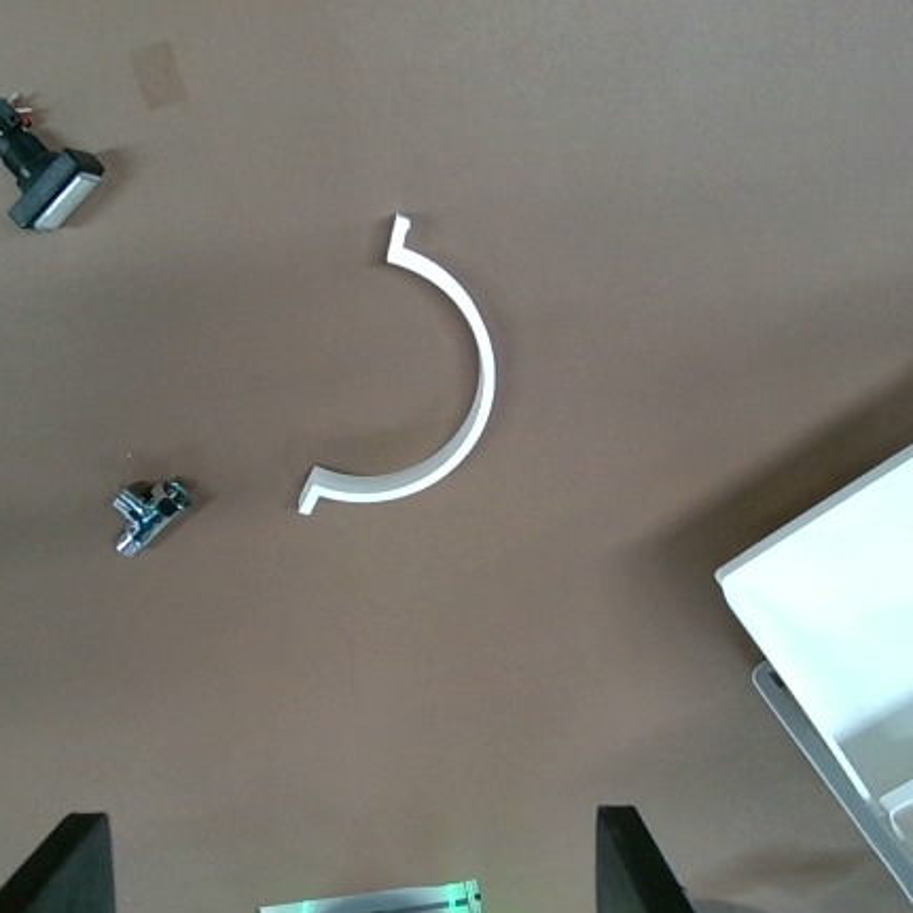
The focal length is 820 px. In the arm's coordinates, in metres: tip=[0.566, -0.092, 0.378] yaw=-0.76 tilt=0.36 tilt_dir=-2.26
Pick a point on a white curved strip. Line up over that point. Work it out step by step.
White curved strip: at (331, 486)
Going straight down, the gripper lands at: (374, 349)
Offset right in the picture ≈ -0.031 m
Offset up in the picture ≈ -0.083 m
Picture right, in the arm's axes = (cos(yaw), sin(yaw)) = (cos(-0.76), sin(-0.76)) = (0.725, -0.689)
Picture up, in the arm's axes = (-sin(yaw), cos(yaw)) = (0.689, 0.725)
Move = offset right · picture right + offset up · picture up = -0.031 · (0.725, -0.689) + (-0.083) · (0.689, 0.725) = (-0.080, -0.039) m
Target = tip + move = (0.566, -0.092) + (-0.080, -0.039) = (0.486, -0.131) m
Length of the move = √((-0.080)² + (-0.039)²) = 0.089 m
Lined up already (within 0.02 m)? 0.089 ≥ 0.02, so no
